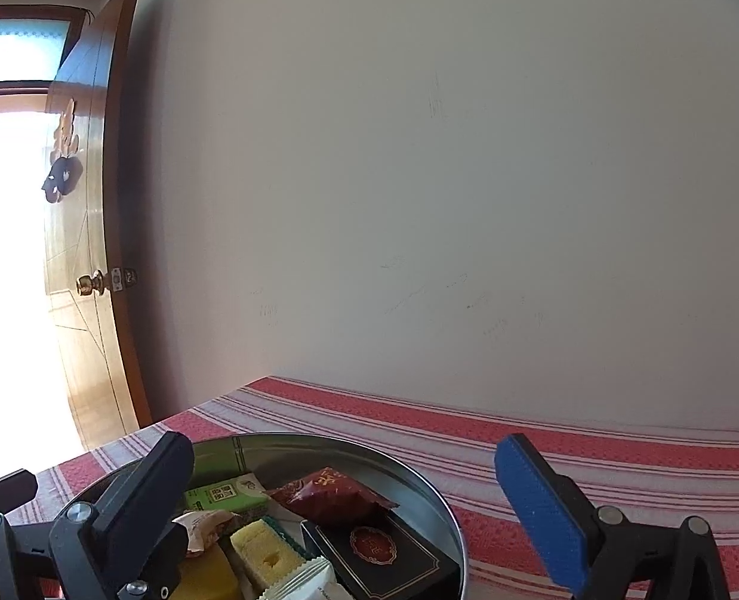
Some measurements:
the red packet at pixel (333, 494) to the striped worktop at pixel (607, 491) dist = 244 millimetres
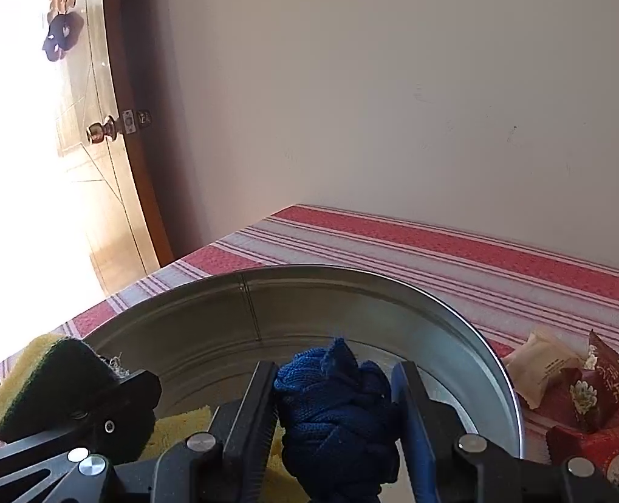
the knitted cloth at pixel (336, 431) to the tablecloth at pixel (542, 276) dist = 330 millimetres
